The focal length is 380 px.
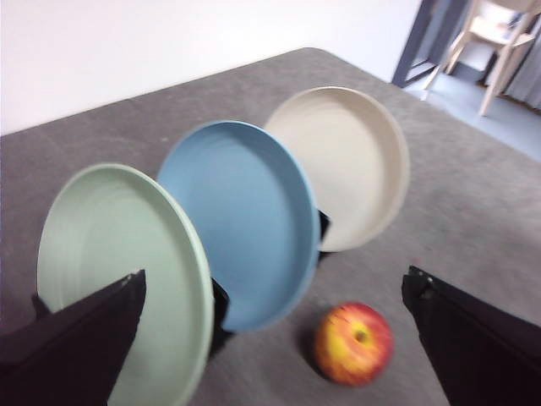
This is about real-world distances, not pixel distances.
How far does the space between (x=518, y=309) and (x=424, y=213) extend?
18.1 centimetres

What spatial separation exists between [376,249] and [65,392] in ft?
1.59

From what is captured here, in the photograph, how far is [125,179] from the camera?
0.32 meters

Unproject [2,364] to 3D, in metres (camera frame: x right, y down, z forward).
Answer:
(-0.052, 0.031, 0.073)

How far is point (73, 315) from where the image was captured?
0.10 metres

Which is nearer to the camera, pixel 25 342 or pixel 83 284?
pixel 25 342

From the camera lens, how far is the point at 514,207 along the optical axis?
65.7 centimetres

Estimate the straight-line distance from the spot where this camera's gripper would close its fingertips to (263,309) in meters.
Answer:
0.25

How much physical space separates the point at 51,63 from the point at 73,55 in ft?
0.11

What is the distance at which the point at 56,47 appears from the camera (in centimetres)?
55.9

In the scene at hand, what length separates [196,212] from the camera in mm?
425

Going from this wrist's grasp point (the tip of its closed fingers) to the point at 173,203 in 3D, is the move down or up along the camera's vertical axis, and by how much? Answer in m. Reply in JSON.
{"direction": "up", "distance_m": 0.027}

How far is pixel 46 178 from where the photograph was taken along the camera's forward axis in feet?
1.72

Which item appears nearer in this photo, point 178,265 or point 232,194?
point 178,265

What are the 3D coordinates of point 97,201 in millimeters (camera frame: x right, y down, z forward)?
(-159, -2, 342)

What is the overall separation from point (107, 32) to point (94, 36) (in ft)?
0.08

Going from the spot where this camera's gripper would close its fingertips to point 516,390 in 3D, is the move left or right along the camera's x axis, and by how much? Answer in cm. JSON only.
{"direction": "right", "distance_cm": 5.2}

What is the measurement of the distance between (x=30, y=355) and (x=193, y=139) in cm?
33.8

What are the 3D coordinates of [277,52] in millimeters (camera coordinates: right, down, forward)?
(2, -378, 962)

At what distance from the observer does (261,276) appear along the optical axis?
0.38 m

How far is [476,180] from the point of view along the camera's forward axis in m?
0.70

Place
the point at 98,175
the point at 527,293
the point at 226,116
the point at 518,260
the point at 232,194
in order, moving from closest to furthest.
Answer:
the point at 98,175 < the point at 232,194 < the point at 527,293 < the point at 518,260 < the point at 226,116

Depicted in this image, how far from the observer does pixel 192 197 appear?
0.42 meters

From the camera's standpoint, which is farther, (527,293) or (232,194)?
(527,293)

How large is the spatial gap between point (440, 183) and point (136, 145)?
1.694ft

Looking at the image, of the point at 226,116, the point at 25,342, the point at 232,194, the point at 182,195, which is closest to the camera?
the point at 25,342

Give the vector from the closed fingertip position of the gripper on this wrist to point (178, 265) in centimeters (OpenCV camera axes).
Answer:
(-7.8, 2.2, 17.2)
